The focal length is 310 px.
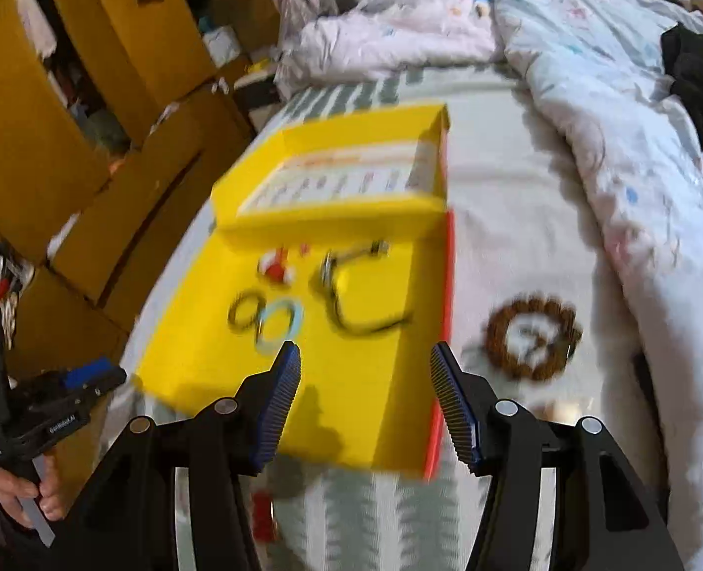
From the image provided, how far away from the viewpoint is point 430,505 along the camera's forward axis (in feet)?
0.614

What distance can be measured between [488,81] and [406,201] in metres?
0.494

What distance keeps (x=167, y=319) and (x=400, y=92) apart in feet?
2.126

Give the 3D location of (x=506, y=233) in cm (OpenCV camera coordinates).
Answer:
(17.8, -5.9, 31.6)

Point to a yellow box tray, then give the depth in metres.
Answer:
(358, 400), 0.253 metres

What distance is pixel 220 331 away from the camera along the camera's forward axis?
0.359 m

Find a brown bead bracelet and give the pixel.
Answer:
(534, 338)

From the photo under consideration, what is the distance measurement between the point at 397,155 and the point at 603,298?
1.116ft

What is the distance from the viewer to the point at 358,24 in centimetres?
65.4

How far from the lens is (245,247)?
42.8 centimetres

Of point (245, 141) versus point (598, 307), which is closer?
point (598, 307)

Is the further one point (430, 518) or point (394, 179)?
point (394, 179)

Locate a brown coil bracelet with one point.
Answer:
(243, 314)

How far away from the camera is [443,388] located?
98mm

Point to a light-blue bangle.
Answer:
(280,326)

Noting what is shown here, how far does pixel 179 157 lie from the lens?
99.0 cm

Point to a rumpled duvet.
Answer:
(641, 152)

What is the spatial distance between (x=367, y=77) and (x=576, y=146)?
0.594m

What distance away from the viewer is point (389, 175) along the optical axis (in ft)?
1.250

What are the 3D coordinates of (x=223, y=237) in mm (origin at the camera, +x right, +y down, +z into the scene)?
(-190, -69, 423)

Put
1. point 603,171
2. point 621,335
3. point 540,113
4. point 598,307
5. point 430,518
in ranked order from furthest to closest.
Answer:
point 540,113, point 603,171, point 598,307, point 621,335, point 430,518

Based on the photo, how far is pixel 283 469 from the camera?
242 millimetres

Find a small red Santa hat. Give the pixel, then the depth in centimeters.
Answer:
(275, 267), 36.4 centimeters
